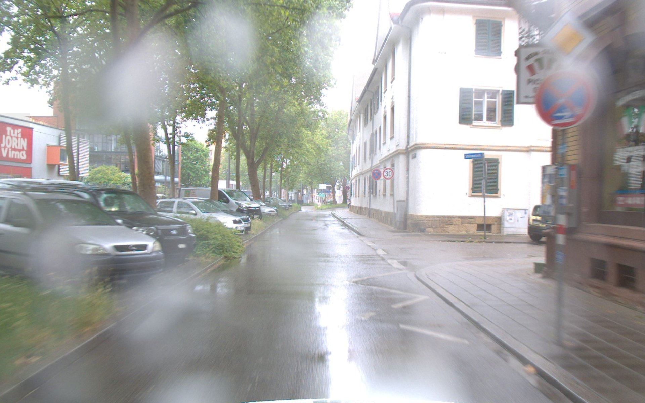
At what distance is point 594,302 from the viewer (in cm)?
789

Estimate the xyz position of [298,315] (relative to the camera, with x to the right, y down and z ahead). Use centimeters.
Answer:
(-39, 146, 713)

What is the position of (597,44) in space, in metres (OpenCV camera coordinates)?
(2.81, -1.53, 5.66)

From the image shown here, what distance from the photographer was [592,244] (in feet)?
28.5

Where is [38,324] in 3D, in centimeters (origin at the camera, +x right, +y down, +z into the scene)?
(-283, 118, 530)

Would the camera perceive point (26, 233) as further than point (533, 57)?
Yes

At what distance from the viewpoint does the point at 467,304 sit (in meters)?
7.90

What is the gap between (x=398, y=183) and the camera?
27745 millimetres

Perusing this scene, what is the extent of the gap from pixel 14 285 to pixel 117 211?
195cm

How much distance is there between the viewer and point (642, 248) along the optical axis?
23.5 ft

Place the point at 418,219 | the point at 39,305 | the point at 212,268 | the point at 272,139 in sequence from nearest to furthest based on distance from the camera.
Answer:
the point at 39,305 < the point at 212,268 < the point at 418,219 < the point at 272,139

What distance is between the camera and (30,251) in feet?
27.3

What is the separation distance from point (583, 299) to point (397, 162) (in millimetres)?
19866

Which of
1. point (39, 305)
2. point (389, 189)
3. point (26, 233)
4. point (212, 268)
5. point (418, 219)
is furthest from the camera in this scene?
point (389, 189)

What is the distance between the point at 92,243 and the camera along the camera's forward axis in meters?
7.99

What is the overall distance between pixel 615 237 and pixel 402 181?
19265mm

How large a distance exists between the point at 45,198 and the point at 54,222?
940 mm

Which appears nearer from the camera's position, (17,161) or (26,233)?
(26,233)

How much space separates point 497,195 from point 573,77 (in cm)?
1993

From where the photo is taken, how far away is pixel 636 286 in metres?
7.72

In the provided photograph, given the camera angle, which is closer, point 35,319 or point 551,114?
point 35,319

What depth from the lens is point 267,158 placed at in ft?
175

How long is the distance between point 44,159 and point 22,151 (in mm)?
4057
